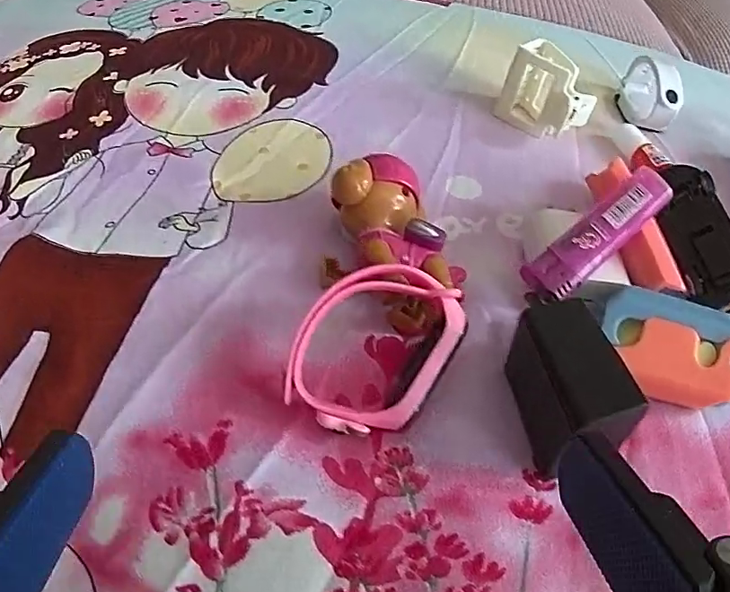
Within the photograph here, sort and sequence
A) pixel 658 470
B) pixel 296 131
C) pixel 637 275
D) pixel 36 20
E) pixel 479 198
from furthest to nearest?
pixel 36 20 → pixel 296 131 → pixel 479 198 → pixel 637 275 → pixel 658 470

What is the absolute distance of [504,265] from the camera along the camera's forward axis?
0.803 feet

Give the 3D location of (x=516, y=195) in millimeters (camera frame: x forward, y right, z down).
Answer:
(275, 79, -52)

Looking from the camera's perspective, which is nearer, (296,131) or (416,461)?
(416,461)

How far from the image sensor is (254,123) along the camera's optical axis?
0.969 feet

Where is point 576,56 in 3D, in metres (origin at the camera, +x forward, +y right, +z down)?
(0.380, 0.169, -0.184)

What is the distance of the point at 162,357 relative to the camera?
0.20 m

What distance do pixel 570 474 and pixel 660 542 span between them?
0.111 feet

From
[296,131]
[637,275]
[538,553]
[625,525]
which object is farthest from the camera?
[296,131]

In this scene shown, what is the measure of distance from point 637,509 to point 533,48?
280mm

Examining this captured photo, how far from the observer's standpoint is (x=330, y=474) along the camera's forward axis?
0.584ft

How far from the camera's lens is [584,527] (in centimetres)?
9.7

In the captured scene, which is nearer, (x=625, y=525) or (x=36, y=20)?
(x=625, y=525)

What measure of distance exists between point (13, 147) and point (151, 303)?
0.535ft

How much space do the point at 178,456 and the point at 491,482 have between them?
0.11 m

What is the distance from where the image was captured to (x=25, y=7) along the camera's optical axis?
40.1 cm

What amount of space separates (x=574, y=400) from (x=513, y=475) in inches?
1.55

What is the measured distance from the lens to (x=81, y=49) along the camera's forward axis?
1.094ft

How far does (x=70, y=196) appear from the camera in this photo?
0.25m

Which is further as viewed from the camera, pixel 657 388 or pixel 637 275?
pixel 637 275

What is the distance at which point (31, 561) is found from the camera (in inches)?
2.91

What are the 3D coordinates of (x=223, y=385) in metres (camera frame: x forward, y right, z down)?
(0.195, -0.051, 0.033)

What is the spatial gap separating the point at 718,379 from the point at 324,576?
6.59 inches
